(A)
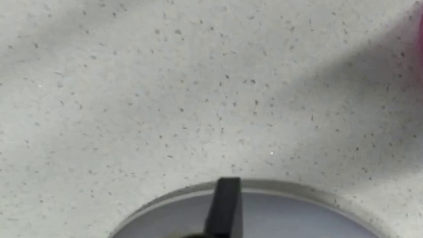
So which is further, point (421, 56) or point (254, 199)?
point (254, 199)

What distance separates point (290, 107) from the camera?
0.305 m

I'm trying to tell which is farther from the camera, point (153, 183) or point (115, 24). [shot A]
point (153, 183)

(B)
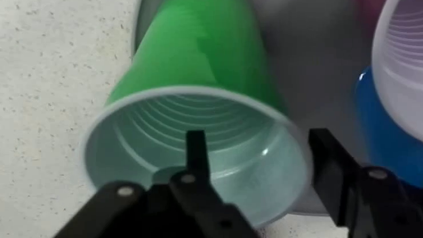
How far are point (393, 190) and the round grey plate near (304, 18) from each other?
0.159 m

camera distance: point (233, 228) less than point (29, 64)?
yep

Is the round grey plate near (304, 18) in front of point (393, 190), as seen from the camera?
nope

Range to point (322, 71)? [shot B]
0.274 m

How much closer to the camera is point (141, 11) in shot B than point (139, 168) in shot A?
0.112 m

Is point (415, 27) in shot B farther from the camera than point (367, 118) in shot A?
nope

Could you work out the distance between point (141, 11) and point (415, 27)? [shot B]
0.159 m

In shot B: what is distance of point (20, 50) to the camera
0.273 m

